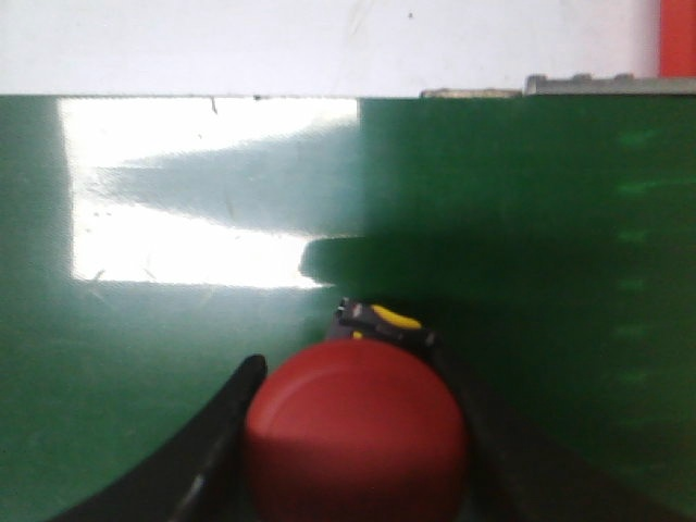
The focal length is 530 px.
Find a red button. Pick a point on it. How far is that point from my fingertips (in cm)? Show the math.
Where the fingertips would meet: at (358, 395), depth ≈ 11.7 cm
Red button: at (356, 432), depth ≈ 7.7 cm
Forward = object depth - fingertip depth = 7.7 - 11.7 = -4.0 cm
Right of the fingertips ≈ -0.1 cm
Down from the fingertips ≈ -0.5 cm
Total distance = sqrt(forward^2 + right^2 + down^2) = sqrt((-4.0)^2 + (-0.1)^2 + (-0.5)^2) = 4.0 cm
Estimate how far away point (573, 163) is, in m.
0.173
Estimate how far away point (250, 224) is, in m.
0.176
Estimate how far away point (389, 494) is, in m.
0.075
